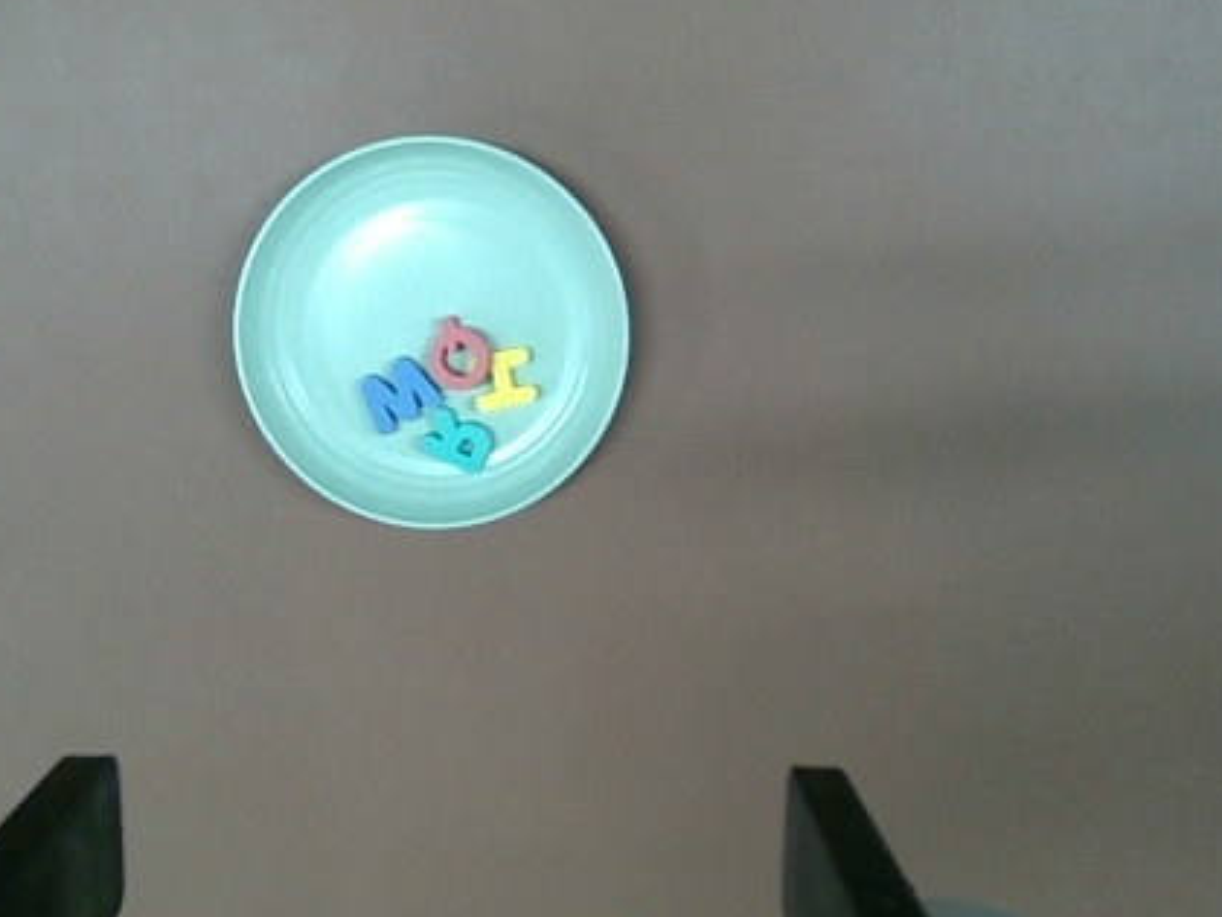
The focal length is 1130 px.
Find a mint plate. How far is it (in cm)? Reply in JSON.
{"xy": [432, 240], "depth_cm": 57.7}
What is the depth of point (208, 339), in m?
0.591
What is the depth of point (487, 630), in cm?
62.0
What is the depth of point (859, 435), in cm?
59.8
